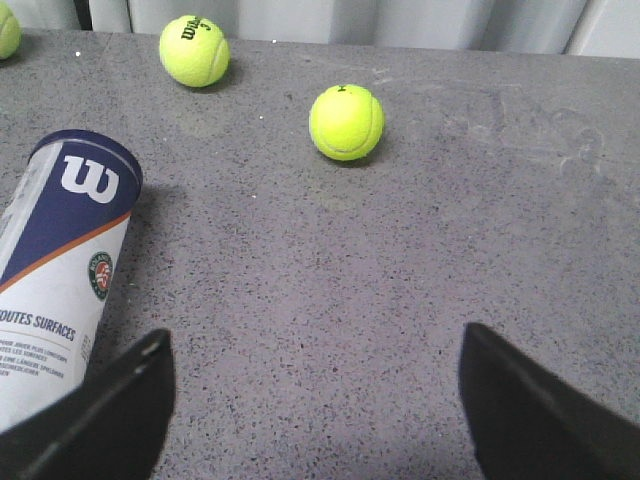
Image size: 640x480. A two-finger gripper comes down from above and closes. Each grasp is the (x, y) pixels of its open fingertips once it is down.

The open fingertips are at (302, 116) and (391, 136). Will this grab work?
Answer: Yes

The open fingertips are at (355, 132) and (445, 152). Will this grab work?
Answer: No

